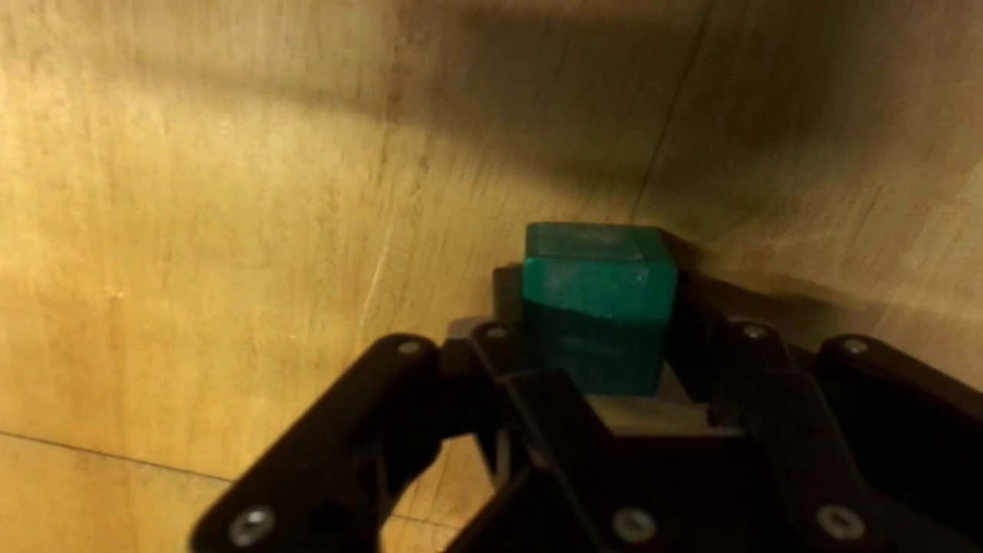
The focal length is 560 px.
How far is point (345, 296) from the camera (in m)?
0.18
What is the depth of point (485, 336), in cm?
12.3
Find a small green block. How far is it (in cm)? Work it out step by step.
Location: (599, 308)
Edge pixels: (593, 395), (601, 225)
Size in pixels = sqrt((601 - 593)**2 + (395 - 225)**2) = 170 px
Real size ~ 4.6 cm
Depth = focal length * real size / size in pixels = 560 * 4.6 / 170 = 15.2 cm
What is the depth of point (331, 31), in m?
0.15
